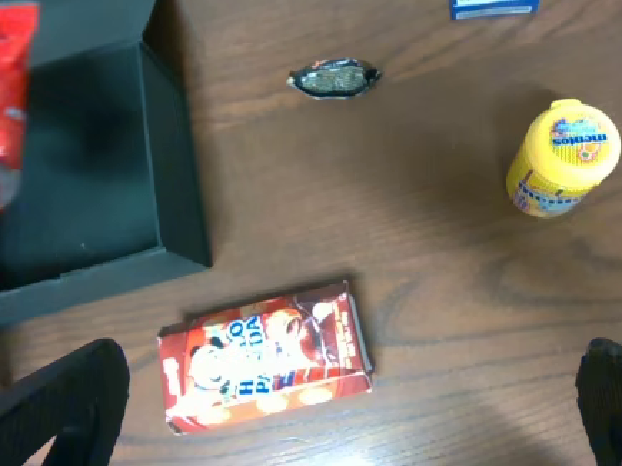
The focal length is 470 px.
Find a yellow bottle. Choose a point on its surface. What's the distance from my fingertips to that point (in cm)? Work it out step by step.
Where the fingertips would meet: at (349, 376), depth ~ 9.5 cm
Yellow bottle: at (565, 160), depth ~ 28.6 cm
Ahead = object depth - fingertip depth = 28.6 - 9.5 = 19.1 cm
Right of the fingertips ~ 13.4 cm
Down from the fingertips ~ -6.3 cm
Total distance = sqrt(ahead**2 + right**2 + down**2) = sqrt(19.1**2 + 13.4**2 + (-6.3)**2) = 24.2 cm
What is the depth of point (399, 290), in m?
0.364
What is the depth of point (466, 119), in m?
0.403
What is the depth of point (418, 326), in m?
0.354
